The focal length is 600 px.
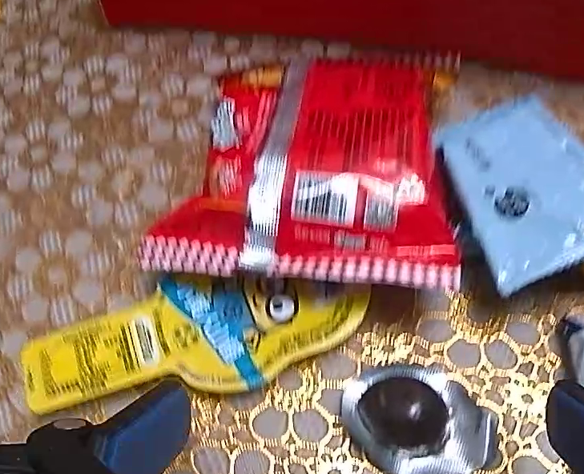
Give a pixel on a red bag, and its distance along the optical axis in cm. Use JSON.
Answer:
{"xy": [329, 175], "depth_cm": 18.6}

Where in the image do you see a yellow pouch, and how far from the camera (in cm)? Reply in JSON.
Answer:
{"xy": [184, 336], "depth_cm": 18.7}

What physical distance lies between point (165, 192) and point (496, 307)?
0.132m

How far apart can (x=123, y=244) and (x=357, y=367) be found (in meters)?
0.098

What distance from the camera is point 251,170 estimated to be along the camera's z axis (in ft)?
0.623

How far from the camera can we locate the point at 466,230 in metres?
0.193

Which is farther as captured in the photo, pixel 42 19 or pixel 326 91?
pixel 42 19

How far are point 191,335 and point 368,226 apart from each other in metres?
0.065

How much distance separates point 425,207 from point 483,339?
0.049 meters

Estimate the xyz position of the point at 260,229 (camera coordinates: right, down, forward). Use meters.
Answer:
(-0.010, -0.002, 0.185)

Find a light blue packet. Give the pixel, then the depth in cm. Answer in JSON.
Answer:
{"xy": [536, 190], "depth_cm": 18.7}

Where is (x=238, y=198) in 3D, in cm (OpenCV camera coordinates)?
(-1.7, -1.2, 18.7)

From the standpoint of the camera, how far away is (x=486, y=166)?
198 millimetres

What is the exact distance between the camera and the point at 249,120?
20.7cm

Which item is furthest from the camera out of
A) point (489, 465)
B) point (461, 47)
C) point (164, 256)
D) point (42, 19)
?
point (42, 19)

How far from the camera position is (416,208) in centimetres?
18.4

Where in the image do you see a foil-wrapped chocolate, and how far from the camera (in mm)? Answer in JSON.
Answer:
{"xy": [413, 420], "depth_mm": 175}

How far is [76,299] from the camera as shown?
21.0 cm

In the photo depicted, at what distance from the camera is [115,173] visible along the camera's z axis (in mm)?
239

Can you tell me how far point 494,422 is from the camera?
176 mm

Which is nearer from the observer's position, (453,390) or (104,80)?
(453,390)
